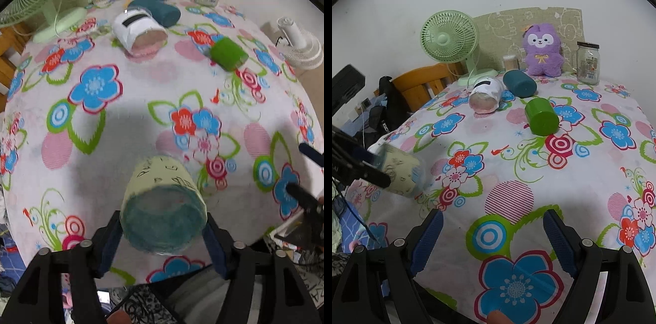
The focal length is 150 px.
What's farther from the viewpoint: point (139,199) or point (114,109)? Point (114,109) is further.
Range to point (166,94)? It's 0.194 m away.
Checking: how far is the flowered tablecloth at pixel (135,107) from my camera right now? Roughly 0.188 m.
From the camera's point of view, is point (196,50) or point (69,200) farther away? Point (196,50), by depth.
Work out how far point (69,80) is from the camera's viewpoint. Roughly 0.190 m from the viewpoint.
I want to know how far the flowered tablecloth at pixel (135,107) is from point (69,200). The distance is about 0.146 m.
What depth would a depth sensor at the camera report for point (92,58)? Maybe 0.198 m.
